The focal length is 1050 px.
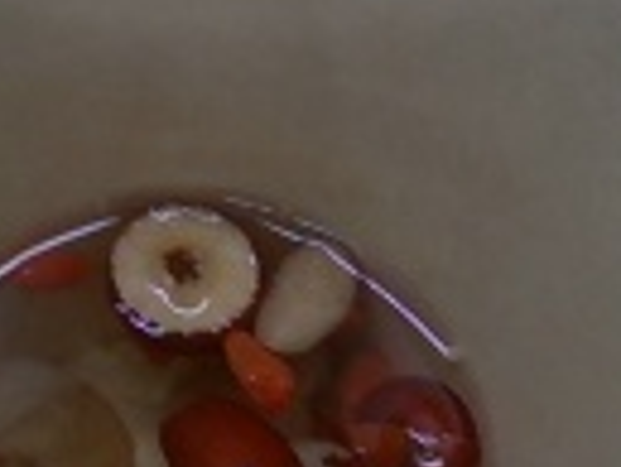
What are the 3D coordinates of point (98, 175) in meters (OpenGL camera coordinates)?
(-0.026, 0.007, -0.125)

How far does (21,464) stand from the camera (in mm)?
104

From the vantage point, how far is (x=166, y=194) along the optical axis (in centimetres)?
13.2

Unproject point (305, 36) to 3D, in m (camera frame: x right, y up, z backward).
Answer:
(-0.001, 0.020, -0.109)

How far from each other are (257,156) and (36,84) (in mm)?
30

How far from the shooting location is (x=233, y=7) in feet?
0.35

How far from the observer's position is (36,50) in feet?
0.34

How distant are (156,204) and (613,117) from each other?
6.1 cm

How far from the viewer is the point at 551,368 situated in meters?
0.10

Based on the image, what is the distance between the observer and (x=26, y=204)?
0.12m

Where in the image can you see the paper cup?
(228, 247)

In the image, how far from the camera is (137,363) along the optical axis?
0.384ft

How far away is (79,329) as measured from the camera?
0.12m
